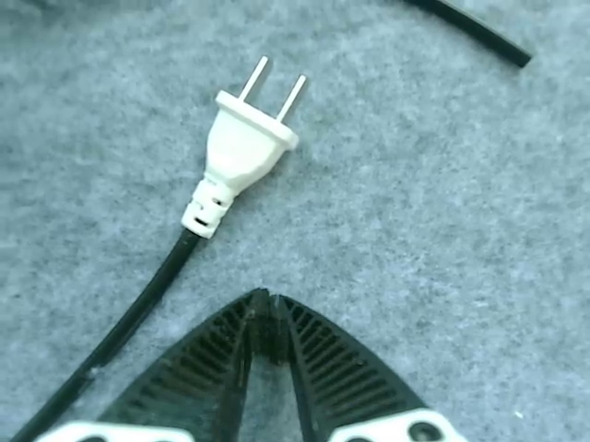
Which object lies further away from the lens, point (410, 287) or point (359, 397)?
point (410, 287)
Find the depth of point (371, 336).
123 millimeters
From where this photo was taken, how far away is point (16, 53)?
124 millimeters
